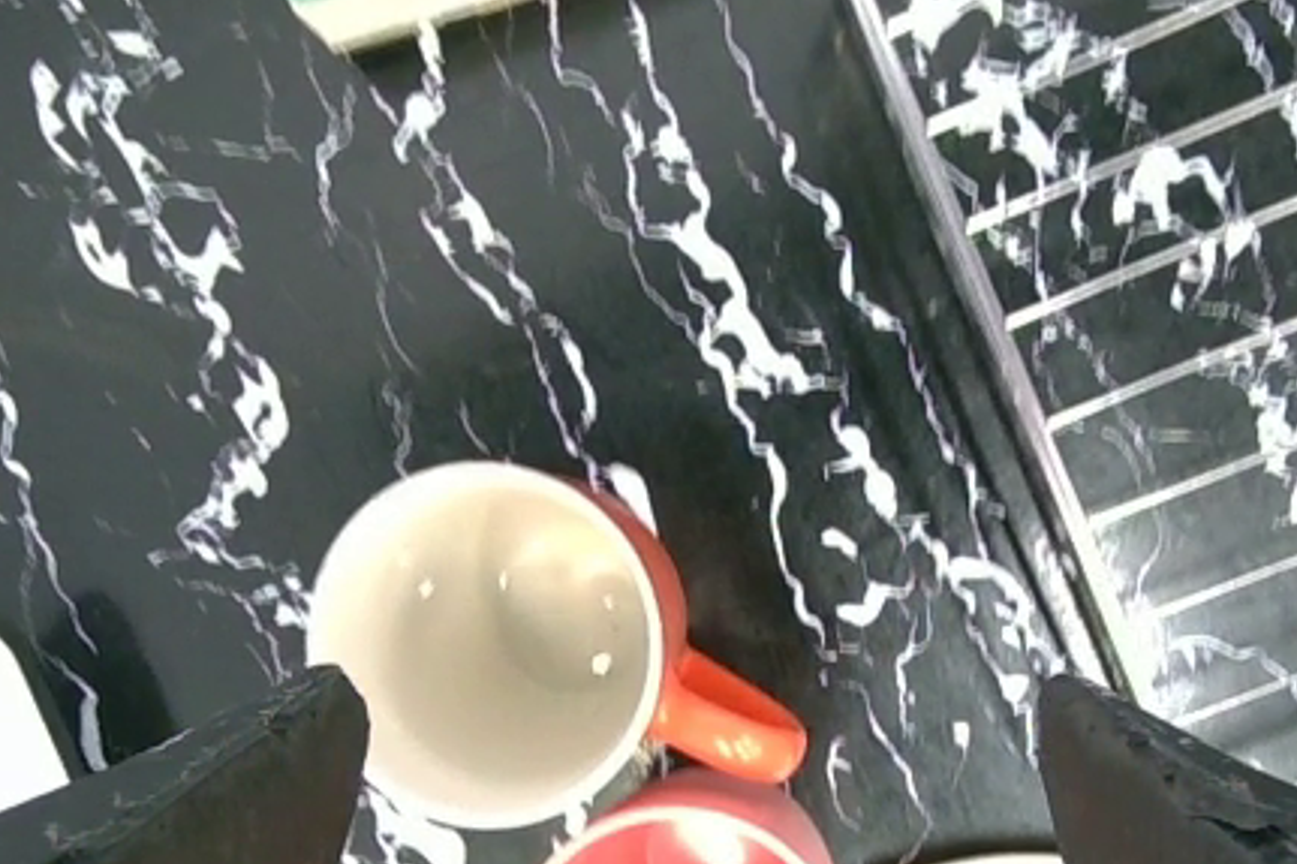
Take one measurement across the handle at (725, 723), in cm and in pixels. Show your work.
Real size ≈ 3.7 cm
Endpoints: (663, 687), (796, 765)
Size in the image = sqrt((796 - 663)^2 + (765 - 687)^2) = 154 px
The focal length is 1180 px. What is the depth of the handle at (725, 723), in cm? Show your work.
Distance from the camera = focal length * real size / size in the image = 1180 * 3.7 / 154 = 28.4 cm
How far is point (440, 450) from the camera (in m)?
0.371
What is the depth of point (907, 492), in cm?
35.5
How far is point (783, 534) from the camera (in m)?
0.359
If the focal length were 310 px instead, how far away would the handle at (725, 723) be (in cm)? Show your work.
Distance from the camera = focal length * real size / size in the image = 310 * 3.7 / 154 = 7.4 cm
